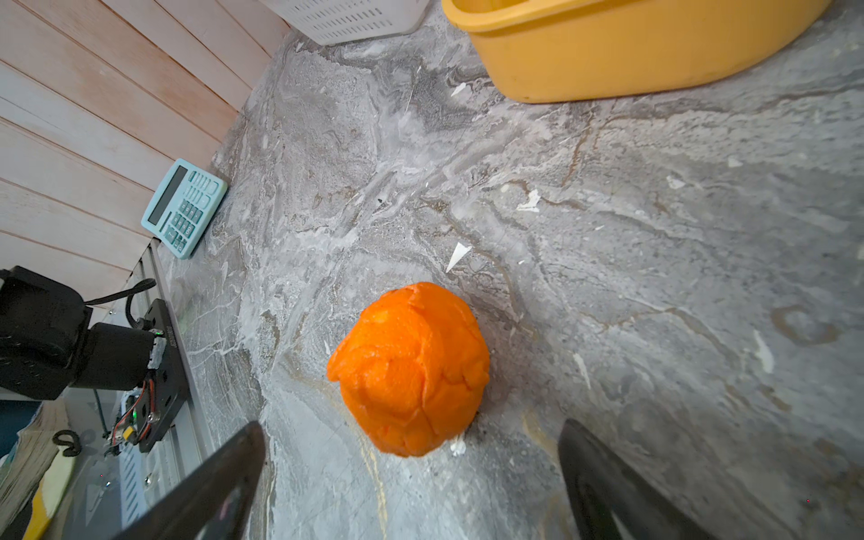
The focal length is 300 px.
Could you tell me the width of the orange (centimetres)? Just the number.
5.8

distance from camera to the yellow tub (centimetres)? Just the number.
13.8

